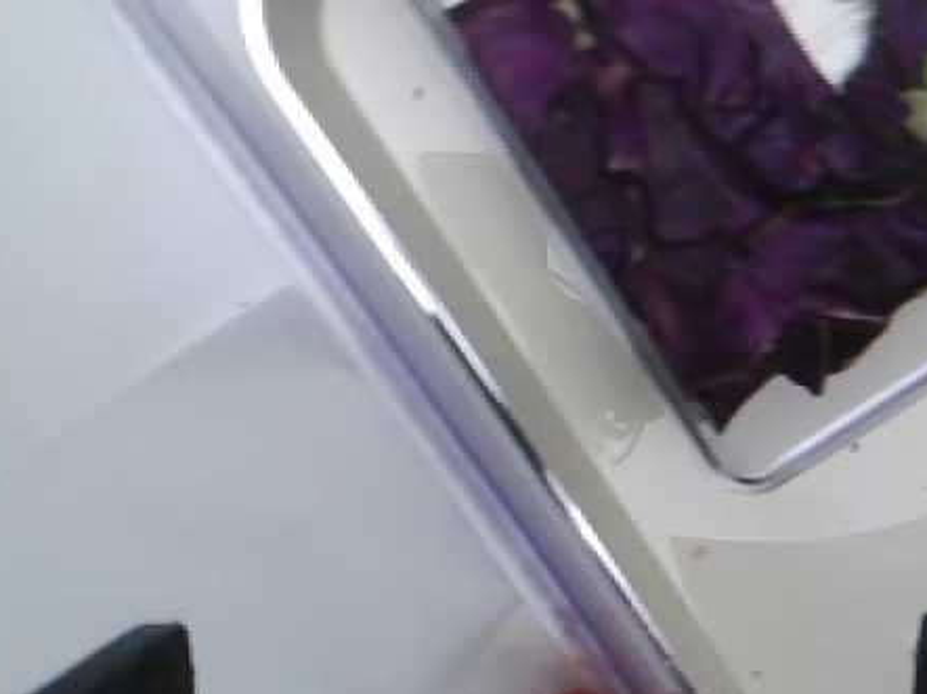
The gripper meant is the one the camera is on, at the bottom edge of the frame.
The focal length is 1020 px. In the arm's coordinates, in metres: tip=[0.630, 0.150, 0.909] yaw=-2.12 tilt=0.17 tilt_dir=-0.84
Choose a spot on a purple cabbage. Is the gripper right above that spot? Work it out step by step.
Purple cabbage: at (764, 208)
Spot straight below the gripper: (523, 463)
Offset right in the image: about 0.049 m
Offset up in the image: about 0.057 m
Image right, in the arm's axes = (cos(yaw), sin(yaw)) = (cos(-2.12), sin(-2.12)) = (-0.522, -0.853)
Image up, in the arm's axes = (-sin(yaw), cos(yaw)) = (0.853, -0.522)
Move = offset right * image right + offset up * image up = 0.049 * (-0.522, -0.853) + 0.057 * (0.853, -0.522) = (0.023, -0.072) m
New position = tip + move = (0.630, 0.150) + (0.023, -0.072) = (0.653, 0.078) m
Distance to move = sqrt(0.023^2 + (-0.072)^2) = 0.076 m
Lined up (within 0.02 m)? 0.076 >= 0.02, so no
